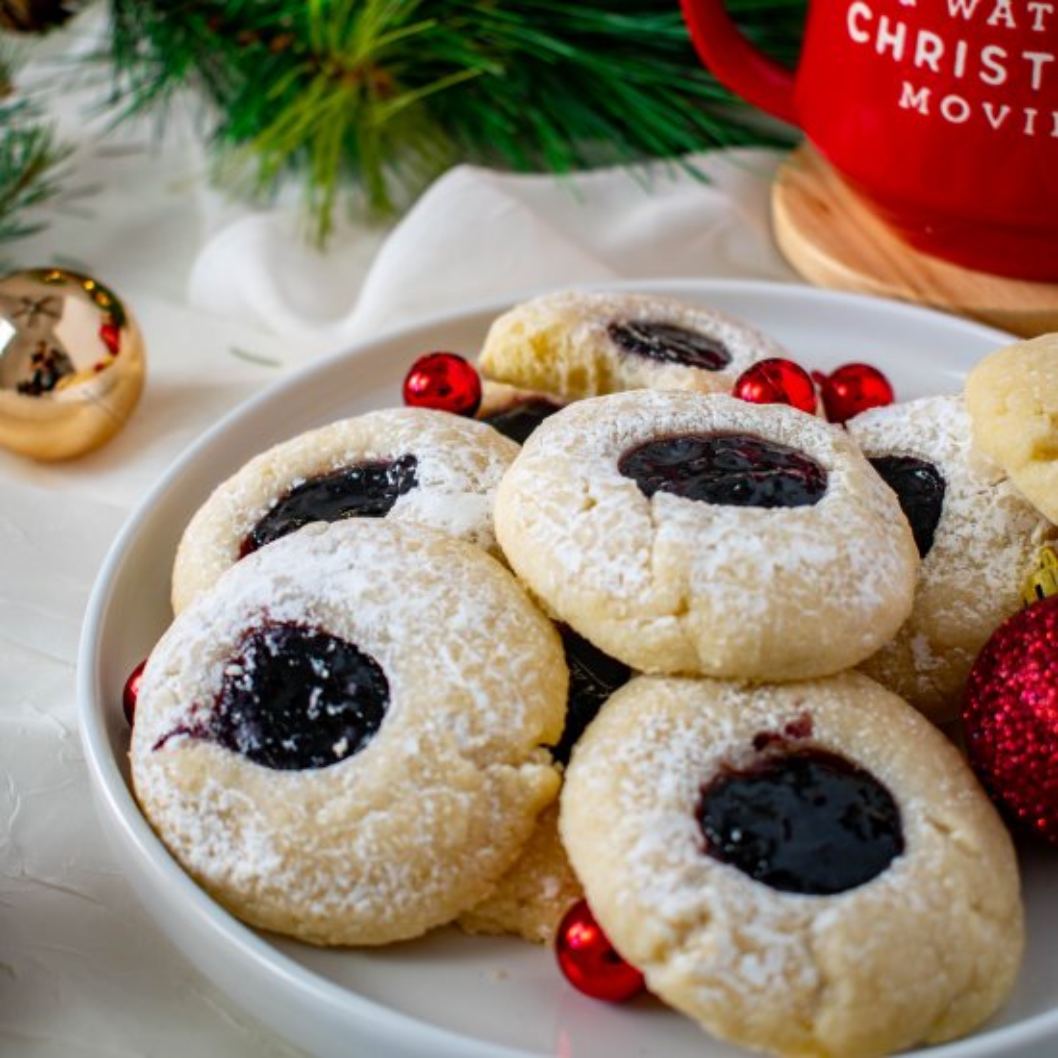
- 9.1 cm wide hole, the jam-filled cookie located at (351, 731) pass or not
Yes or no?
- yes
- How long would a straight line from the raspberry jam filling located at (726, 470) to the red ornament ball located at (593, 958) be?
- Estimated: 7 cm.
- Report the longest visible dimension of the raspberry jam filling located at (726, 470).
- It's 3 cm long.
